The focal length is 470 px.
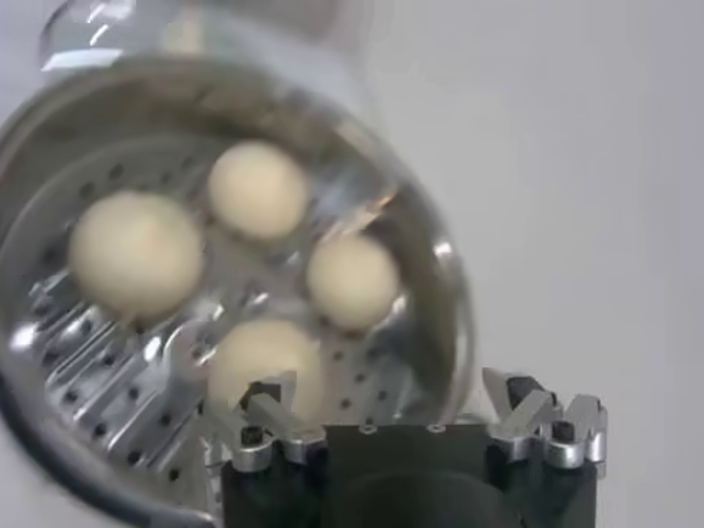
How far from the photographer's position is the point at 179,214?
0.302m

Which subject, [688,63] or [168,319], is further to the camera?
[688,63]

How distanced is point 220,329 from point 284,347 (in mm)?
54

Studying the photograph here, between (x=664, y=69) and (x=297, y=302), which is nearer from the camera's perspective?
(x=297, y=302)

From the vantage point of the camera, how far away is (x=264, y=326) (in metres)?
0.299

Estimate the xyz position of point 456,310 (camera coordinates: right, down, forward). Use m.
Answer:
(0.074, 0.033, 0.330)

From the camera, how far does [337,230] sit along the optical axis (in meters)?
0.381

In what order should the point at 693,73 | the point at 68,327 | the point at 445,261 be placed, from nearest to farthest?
the point at 68,327 < the point at 445,261 < the point at 693,73

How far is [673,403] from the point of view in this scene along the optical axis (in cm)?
39.9

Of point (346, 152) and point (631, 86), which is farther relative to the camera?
point (631, 86)

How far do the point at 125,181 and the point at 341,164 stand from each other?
160 mm

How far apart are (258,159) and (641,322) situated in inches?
14.61

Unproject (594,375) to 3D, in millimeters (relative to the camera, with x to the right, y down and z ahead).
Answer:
(235, 108, 446)

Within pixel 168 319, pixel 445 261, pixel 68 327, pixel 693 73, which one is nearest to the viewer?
pixel 68 327

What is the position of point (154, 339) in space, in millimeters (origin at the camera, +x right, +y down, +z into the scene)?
(-121, 46, 292)

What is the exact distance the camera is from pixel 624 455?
0.421 metres

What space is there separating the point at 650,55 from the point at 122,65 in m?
0.472

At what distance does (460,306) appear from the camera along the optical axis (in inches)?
13.00

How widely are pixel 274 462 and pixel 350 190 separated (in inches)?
10.61

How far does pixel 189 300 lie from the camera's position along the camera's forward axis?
1.040 feet

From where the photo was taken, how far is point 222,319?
32.2 cm

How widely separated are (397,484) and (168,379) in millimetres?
193

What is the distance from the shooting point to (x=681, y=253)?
411 millimetres
